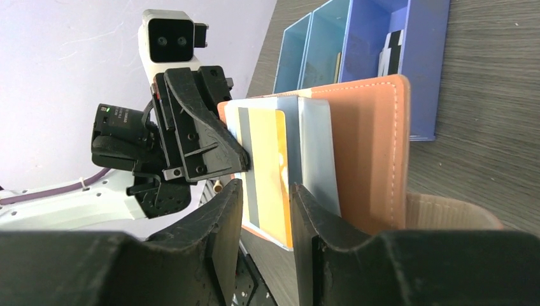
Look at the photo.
I need the depth offset of the point at x=234, y=16 relative to the point at x=76, y=182, please. [centimeters] -> ~33.7 centimetres
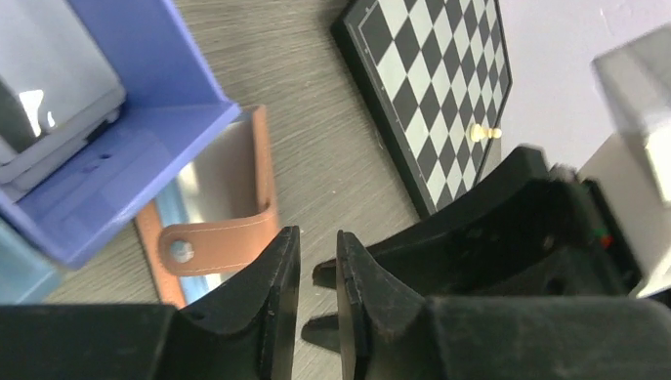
I need the depth offset of the point at x=182, y=266 relative to the point at x=624, y=129, please. [centimeters] -> ~4.3 centimetres
